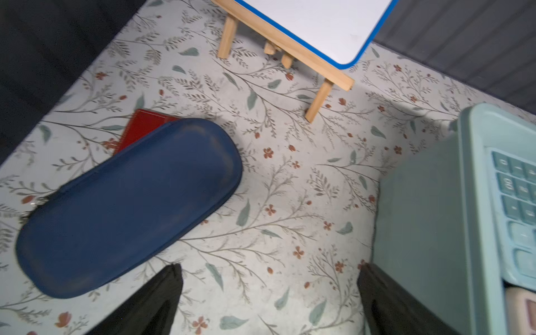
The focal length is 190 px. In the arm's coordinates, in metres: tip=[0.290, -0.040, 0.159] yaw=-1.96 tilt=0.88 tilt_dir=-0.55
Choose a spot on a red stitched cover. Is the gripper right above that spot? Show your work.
Red stitched cover: pixel (146, 120)
Going straight down, the gripper lands at: (244, 260)
Gap right in the image ~ -0.136 m
Gap up in the image ~ 0.156 m
Image right, in the arm's axes = (cos(yaw), sin(yaw)) = (cos(-1.96), sin(-1.96)) = (-0.379, -0.925)
Image up, in the arm's axes = (-sin(yaw), cos(yaw)) = (0.925, -0.379)
Move = gap right * image right + gap up * image up = -0.136 * (-0.379, -0.925) + 0.156 * (0.925, -0.379) = (0.196, 0.067) m
Goal = tip + move = (0.290, -0.040) + (0.196, 0.067) = (0.486, 0.027) m
Distance to move = sqrt(0.196**2 + 0.067**2) = 0.207 m
Lined up (within 0.02 m)? 0.207 >= 0.02, so no
